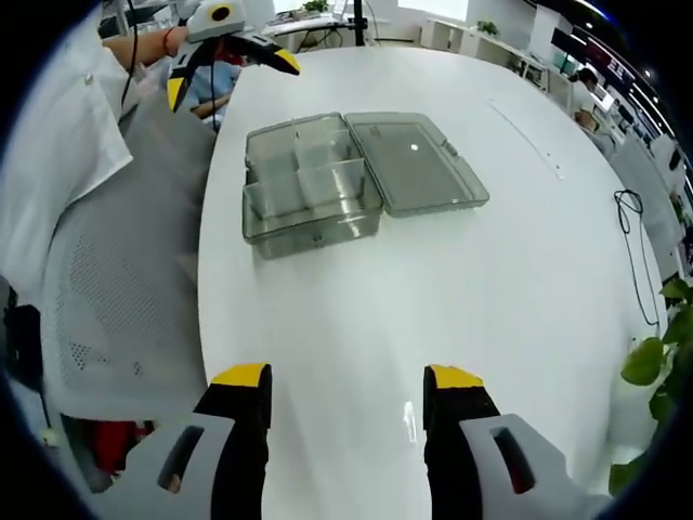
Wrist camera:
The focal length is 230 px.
<question>Which of point <340, 440> and point <283, 164> is at the greater distance from the camera?</question>
<answer>Of point <340, 440> and point <283, 164>, the one with the larger depth is point <283, 164>.</answer>
<question>Which one is more in the foreground, point <378, 89> or point <508, 148>?</question>
<answer>Comparing how far point <378, 89> and point <508, 148> are from the camera, the nearer is point <508, 148>.</answer>
<question>Tell me how far it is between point <210, 371> and point <508, 148>. A rough figure will do.</question>
<answer>A straight line from point <210, 371> to point <508, 148> would be 503 millimetres long.</answer>
<question>Need depth of point <277, 74> from the camera. A rough figure will do.</question>
<answer>In this image, the depth of point <277, 74> is roughly 422 millimetres.</answer>
<question>What's the length of the vector from point <277, 74> to point <378, 89>? A rough figure will do.</question>
<answer>Taking depth into account, point <277, 74> and point <378, 89> are 297 millimetres apart.</answer>
<question>closer one? point <247, 389> / point <210, 371></question>
<answer>In the depth comparison of point <247, 389> and point <210, 371>, the closer one is point <247, 389>.</answer>
